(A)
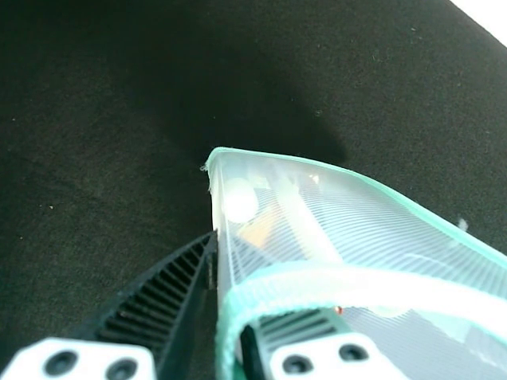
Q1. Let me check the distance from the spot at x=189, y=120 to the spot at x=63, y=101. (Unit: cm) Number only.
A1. 7.2

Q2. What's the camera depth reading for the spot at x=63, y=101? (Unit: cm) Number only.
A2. 20.8

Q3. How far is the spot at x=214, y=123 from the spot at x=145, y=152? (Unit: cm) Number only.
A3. 4.7

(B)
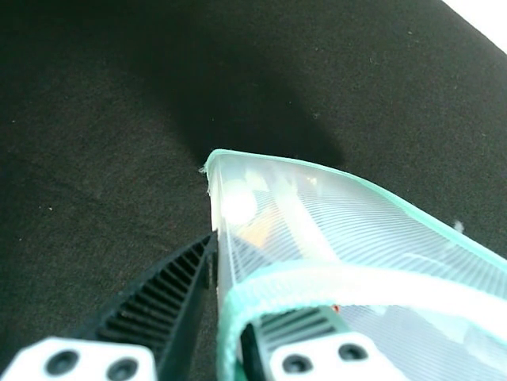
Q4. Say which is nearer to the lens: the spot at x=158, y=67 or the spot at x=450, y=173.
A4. spot at x=158, y=67

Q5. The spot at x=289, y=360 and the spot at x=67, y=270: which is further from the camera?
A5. spot at x=67, y=270

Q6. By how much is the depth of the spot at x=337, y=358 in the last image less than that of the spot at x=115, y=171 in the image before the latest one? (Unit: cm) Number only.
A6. 14.9

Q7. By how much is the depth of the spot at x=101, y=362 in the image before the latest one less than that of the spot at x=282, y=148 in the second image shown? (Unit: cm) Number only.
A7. 16.7

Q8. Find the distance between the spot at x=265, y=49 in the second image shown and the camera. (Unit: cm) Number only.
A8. 22.2

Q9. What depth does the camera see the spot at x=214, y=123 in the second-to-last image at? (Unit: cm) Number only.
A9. 22.4

